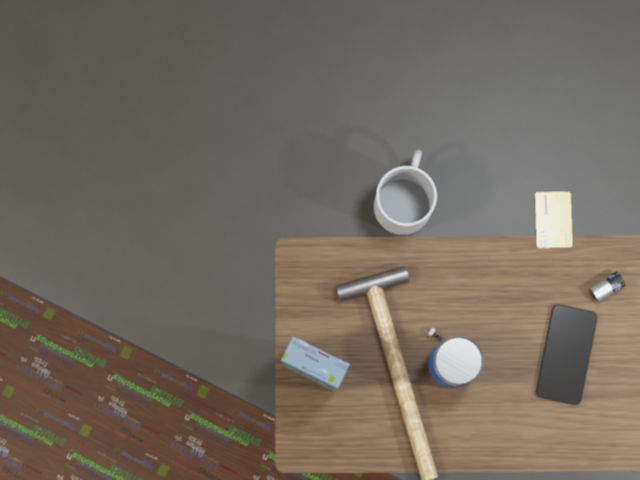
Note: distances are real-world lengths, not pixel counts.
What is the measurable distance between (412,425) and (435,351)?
138 millimetres

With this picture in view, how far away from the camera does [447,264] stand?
2.531 meters

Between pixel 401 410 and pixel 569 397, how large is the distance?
0.258m

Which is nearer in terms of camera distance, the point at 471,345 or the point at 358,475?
the point at 471,345

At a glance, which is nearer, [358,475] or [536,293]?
[536,293]

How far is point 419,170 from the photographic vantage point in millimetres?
2441

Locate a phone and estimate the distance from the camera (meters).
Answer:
(566,354), 2.507 meters

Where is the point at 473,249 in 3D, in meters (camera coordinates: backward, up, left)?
(-2.534, -0.015, -0.237)

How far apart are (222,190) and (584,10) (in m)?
0.637

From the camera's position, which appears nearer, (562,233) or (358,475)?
(562,233)

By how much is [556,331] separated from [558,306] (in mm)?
39

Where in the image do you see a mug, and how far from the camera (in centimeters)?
(405, 198), 254.0 centimeters

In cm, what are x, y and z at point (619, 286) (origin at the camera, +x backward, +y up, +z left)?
(-250.6, -7.1, -45.8)

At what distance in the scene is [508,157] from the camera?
2.553 metres

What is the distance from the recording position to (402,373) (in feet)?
8.154

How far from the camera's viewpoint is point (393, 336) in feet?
8.181

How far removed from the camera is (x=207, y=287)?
252.5cm

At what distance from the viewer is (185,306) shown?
8.273 ft

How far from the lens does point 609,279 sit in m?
2.506
